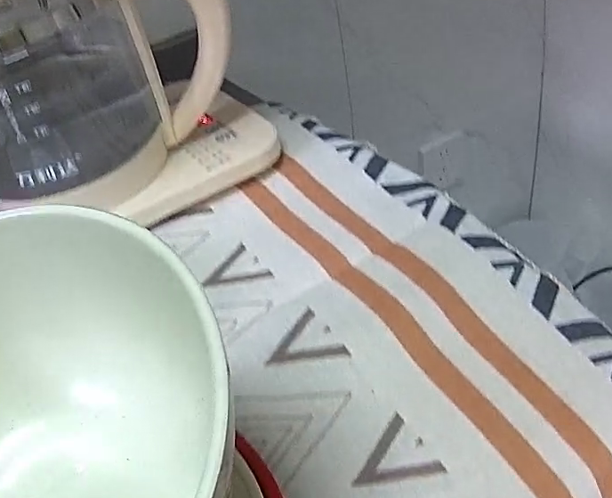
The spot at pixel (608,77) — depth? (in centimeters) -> Its depth is about 87.5 cm.
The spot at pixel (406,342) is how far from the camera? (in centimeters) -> I'd say 34.9 cm.
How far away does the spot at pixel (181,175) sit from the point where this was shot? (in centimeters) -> Roughly 45.2 cm from the viewpoint.
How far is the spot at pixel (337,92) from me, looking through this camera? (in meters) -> Roughly 0.766 m from the viewpoint.
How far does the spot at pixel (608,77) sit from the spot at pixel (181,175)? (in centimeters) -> About 71.1 cm, straight-line.
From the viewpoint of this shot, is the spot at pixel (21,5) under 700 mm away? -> Yes
